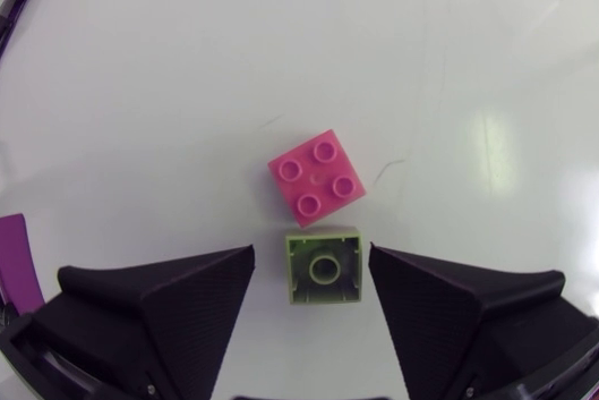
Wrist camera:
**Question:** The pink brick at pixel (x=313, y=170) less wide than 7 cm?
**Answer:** Yes

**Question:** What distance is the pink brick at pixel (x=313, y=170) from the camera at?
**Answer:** 0.107 m

